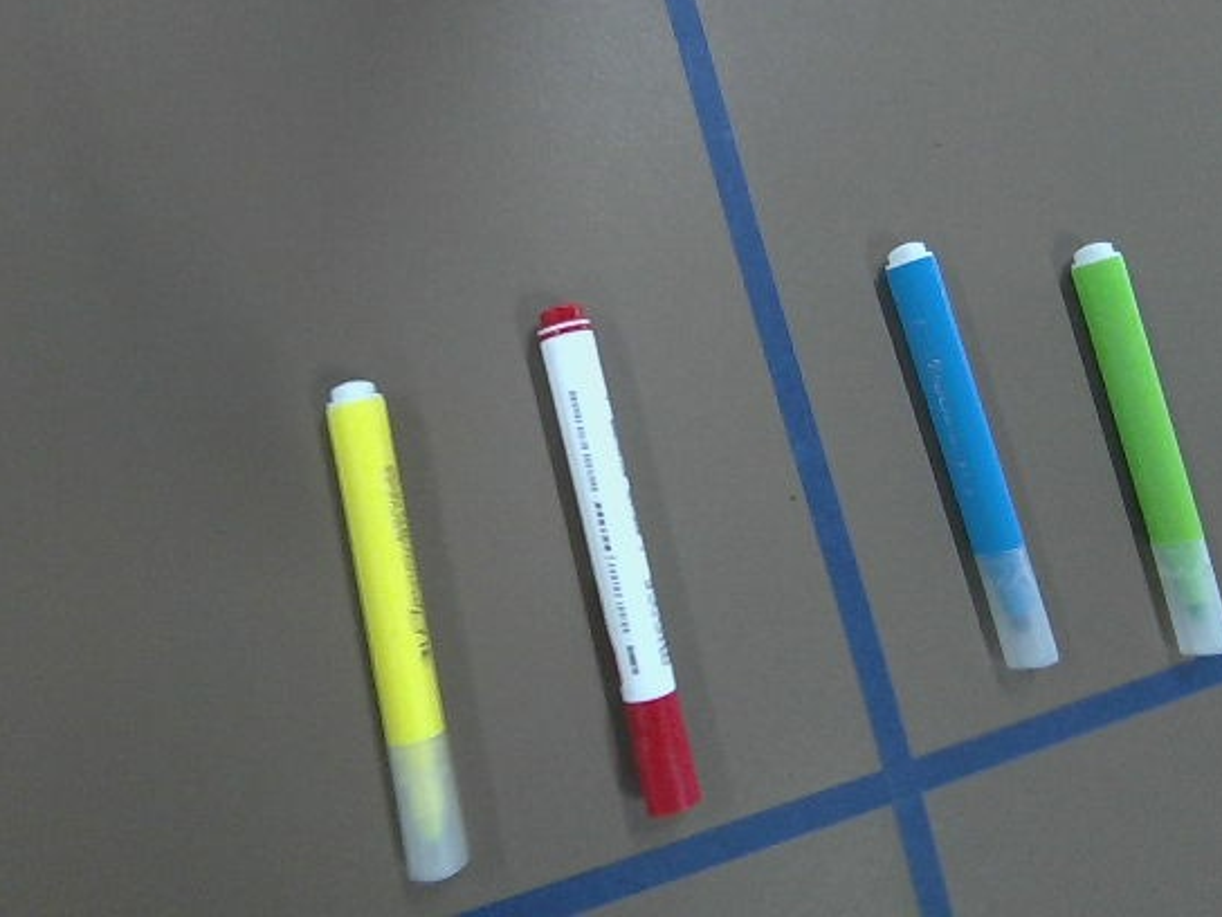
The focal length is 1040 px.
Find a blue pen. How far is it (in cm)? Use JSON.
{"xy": [915, 282], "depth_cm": 32.0}
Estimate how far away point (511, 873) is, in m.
0.288
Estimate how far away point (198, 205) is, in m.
0.297
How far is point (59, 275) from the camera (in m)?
0.288
